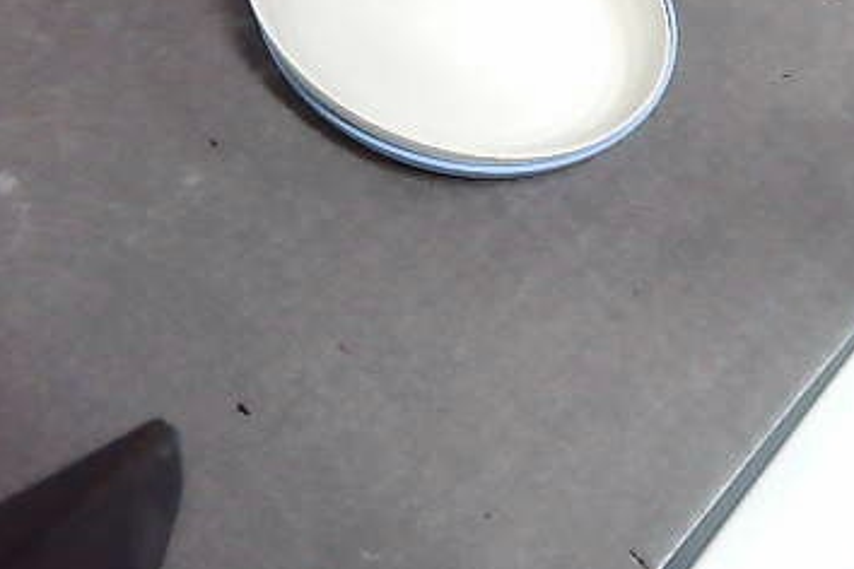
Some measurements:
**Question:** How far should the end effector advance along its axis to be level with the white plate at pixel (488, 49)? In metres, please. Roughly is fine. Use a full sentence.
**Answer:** Along the gripper's pointing direction, the white plate at pixel (488, 49) lies ahead of the fingertips by 0.41m.

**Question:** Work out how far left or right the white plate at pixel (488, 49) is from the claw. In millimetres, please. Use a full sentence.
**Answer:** Lining my fingers up with the white plate at pixel (488, 49) takes a sideways move of 50mm to the left.

